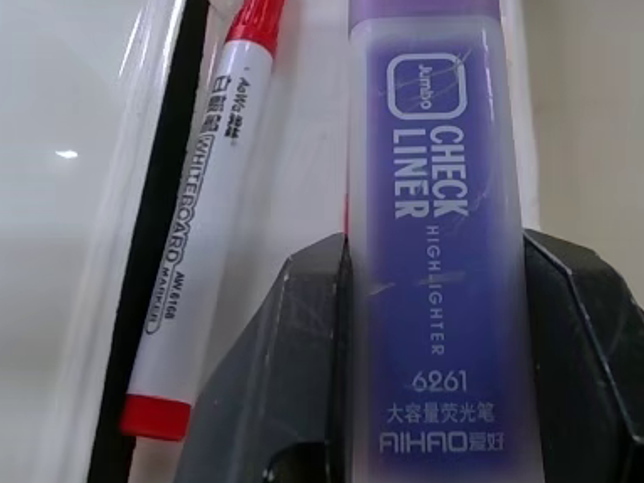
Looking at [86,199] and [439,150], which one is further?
[86,199]

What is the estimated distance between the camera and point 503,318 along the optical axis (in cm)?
8.5

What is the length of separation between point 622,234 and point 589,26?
0.058 m

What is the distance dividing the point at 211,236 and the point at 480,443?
91mm

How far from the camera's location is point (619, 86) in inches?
5.81

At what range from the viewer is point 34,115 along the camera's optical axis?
15.9 cm

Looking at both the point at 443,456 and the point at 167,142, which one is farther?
the point at 167,142

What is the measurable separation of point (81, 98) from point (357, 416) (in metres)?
0.121

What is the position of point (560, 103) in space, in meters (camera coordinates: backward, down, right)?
(-0.150, -0.032, 0.055)

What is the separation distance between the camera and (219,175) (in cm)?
16.2

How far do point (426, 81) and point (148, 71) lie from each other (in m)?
0.107

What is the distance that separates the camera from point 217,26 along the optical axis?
0.611 ft

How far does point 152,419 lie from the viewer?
139 mm

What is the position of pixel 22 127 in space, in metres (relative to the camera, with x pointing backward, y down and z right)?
(-0.157, -0.026, -0.068)

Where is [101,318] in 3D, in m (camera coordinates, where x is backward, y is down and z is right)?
(-0.151, 0.017, -0.048)

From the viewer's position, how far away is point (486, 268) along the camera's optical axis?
0.285ft

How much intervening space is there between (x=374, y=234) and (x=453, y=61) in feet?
0.096

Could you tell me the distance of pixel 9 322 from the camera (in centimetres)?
14.7

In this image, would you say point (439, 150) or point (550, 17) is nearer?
point (439, 150)

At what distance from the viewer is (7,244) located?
0.490ft
